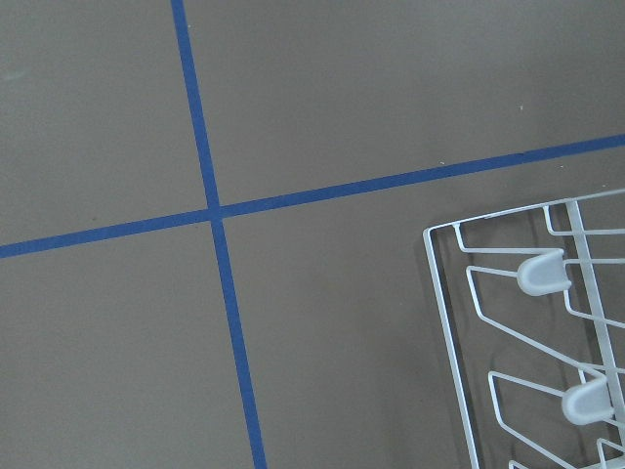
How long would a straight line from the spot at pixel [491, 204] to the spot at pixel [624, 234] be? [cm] Approximately 12.2 centimeters.
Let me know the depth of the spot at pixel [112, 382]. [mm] Approximately 369 millimeters.
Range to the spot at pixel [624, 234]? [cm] Approximately 39.6 centimeters.
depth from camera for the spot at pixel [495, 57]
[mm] Approximately 398 millimeters.
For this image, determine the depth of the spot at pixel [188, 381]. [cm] Approximately 37.2 centimeters.
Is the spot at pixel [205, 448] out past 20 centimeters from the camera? Yes.
